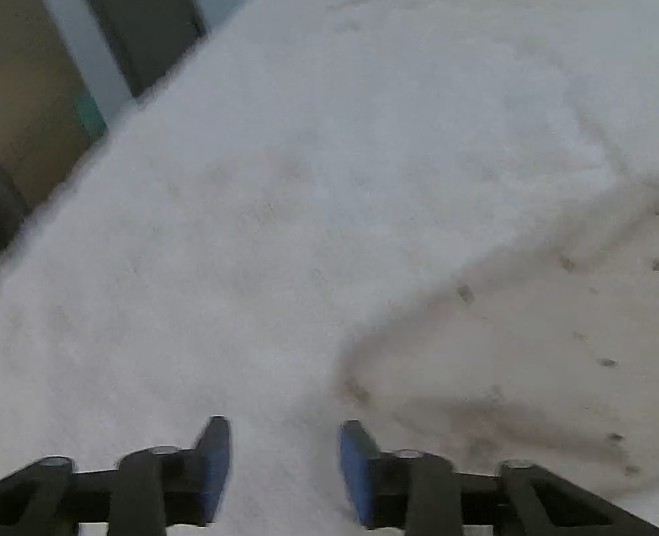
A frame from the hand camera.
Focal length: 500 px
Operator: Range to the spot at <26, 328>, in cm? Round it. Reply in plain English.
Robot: Relative to the camera, the spot at <26, 328> sits at a depth of 44 centimetres.
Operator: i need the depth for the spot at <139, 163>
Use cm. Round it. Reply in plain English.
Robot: Measured from the camera, the spot at <139, 163> is 64 centimetres away.
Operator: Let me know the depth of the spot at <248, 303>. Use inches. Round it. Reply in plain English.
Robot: The z-distance from the camera to the spot at <248, 303> is 15 inches.
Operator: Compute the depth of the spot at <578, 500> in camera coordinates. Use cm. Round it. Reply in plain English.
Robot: Seen from the camera, the spot at <578, 500> lies at a depth of 7 centimetres.
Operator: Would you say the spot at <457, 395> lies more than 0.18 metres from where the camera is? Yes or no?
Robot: Yes
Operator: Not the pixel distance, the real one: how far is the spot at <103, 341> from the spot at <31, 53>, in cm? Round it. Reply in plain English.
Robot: The actual distance between the spot at <103, 341> and the spot at <31, 53> is close to 101 centimetres.
